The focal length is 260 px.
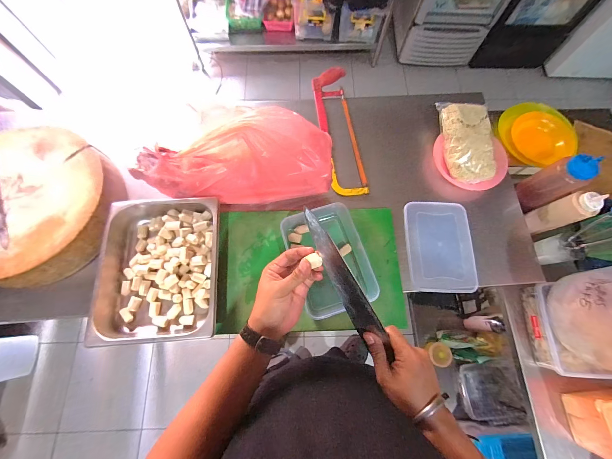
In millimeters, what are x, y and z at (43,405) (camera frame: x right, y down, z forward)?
(-1252, 841, 1247)

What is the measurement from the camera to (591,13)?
1539 millimetres

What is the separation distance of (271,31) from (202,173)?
1616 mm

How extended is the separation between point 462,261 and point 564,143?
1.520 ft

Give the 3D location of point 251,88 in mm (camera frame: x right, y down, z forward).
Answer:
(-372, -959, 1784)

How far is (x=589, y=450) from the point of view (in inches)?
23.14

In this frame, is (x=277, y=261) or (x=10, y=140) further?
(x=10, y=140)

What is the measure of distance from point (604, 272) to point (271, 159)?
2.518ft

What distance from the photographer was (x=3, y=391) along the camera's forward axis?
1221 mm

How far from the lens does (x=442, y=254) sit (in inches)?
26.17

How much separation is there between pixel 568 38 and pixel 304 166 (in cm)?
224.2

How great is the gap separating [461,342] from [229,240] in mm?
1077

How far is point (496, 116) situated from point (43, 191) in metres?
1.228

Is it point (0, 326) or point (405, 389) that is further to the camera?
point (0, 326)

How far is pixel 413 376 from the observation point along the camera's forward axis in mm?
349

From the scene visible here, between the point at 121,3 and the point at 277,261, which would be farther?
the point at 121,3

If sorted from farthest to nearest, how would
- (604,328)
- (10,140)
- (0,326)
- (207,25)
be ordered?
(207,25) > (0,326) > (10,140) > (604,328)

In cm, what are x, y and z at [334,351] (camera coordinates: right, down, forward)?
(6.3, 27.0, 58.1)

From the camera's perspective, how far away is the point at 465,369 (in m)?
1.168

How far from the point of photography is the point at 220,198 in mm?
663

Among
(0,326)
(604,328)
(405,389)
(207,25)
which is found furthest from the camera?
(207,25)

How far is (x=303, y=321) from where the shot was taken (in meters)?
0.601

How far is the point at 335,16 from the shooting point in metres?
1.579
